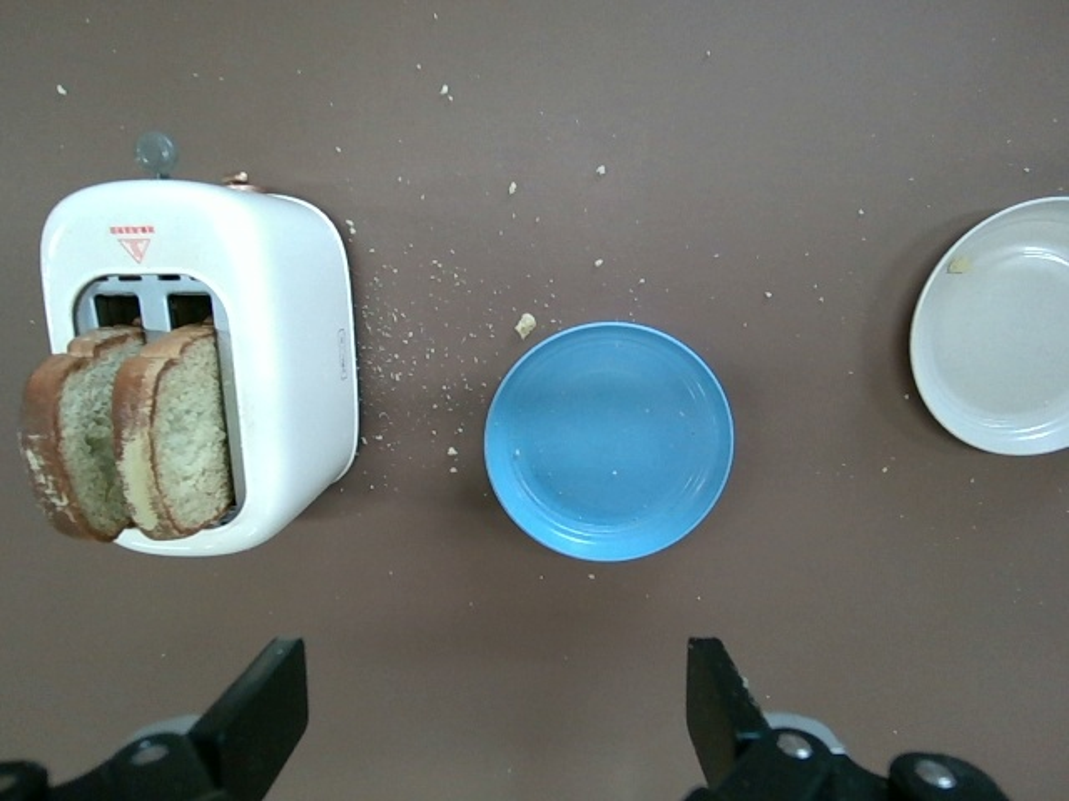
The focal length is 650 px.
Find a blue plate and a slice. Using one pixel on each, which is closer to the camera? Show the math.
Blue plate: pixel (610, 434), depth: about 53.3 cm
Slice: pixel (64, 438), depth: about 31.0 cm
Comparison: 31.0 < 53.3
Closer: slice
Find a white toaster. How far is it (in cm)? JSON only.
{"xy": [164, 251], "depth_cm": 35.0}
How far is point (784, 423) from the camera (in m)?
0.534
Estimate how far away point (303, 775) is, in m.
0.623
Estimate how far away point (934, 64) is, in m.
0.471
